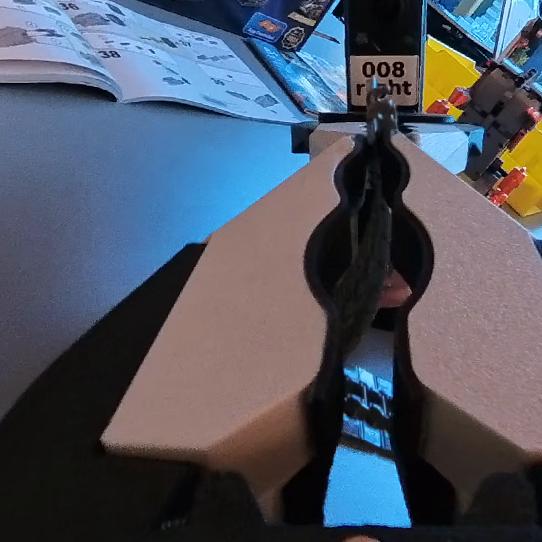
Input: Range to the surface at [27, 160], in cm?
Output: ~26.1 cm.
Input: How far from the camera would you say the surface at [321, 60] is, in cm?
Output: ~67.5 cm.
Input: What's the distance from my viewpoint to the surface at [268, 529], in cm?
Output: ~6.0 cm.
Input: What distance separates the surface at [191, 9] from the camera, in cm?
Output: ~50.7 cm.
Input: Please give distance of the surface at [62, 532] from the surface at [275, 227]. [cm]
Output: ~5.3 cm.
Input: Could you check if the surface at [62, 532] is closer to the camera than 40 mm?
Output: No.
